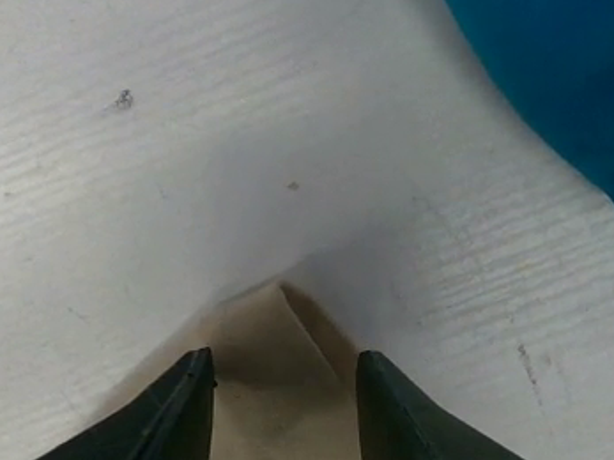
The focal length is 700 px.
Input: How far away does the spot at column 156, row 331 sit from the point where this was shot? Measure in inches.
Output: The camera is 6.5 in from the spot at column 156, row 331.
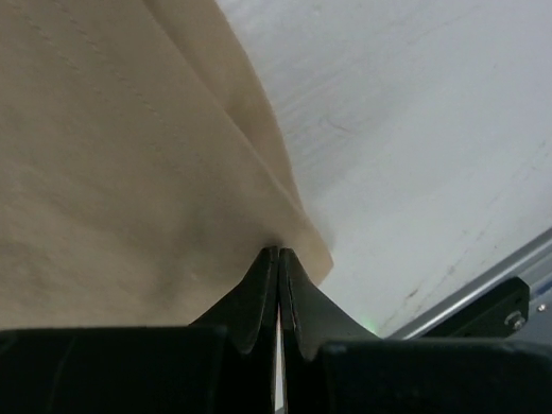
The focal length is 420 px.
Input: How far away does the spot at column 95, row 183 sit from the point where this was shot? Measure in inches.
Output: The camera is 4.5 in from the spot at column 95, row 183.
